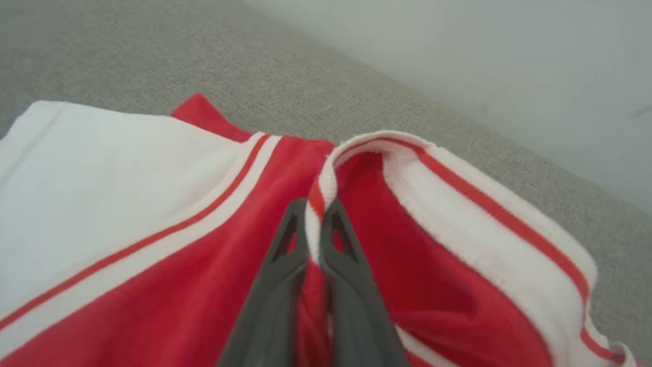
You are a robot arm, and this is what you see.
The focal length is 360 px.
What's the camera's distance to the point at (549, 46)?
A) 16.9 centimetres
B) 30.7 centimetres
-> B
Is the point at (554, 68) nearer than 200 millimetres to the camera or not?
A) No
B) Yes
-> A
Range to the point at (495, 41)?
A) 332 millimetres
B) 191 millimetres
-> A
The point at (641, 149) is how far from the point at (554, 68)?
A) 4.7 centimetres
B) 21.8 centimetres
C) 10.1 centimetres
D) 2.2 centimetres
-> C
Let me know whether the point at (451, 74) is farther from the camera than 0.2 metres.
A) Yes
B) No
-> A
